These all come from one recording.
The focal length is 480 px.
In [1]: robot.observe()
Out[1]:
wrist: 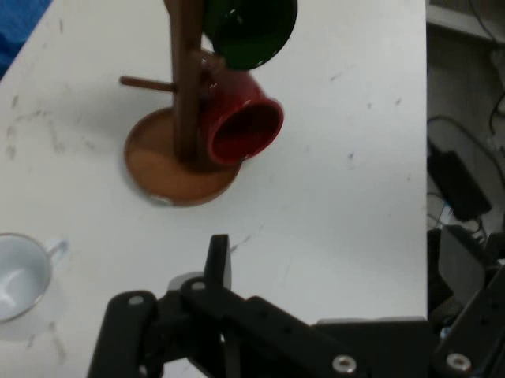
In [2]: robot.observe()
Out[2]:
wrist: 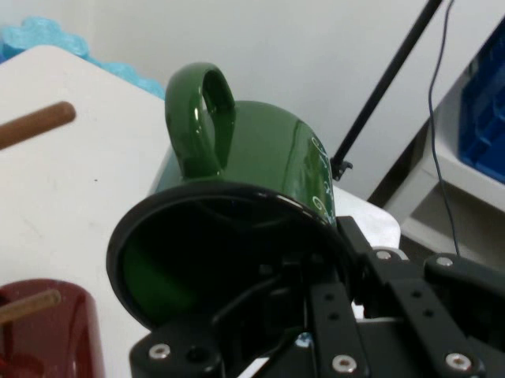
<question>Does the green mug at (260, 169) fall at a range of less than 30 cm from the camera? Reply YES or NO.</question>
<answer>YES</answer>
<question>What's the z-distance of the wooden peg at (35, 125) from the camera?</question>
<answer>approx. 17.9 cm</answer>
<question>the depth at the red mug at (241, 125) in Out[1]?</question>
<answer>approx. 58.8 cm</answer>
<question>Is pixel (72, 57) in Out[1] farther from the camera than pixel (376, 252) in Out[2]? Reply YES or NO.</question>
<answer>YES</answer>
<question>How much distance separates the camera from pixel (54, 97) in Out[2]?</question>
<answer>approx. 60.6 cm</answer>
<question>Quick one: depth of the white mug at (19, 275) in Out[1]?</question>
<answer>approx. 50.6 cm</answer>
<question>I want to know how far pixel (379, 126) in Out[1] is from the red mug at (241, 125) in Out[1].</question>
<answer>approx. 21.8 cm</answer>
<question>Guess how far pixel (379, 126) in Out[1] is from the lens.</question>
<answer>approx. 68.5 cm</answer>
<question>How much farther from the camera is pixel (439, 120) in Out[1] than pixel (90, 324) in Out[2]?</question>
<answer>112.7 cm</answer>
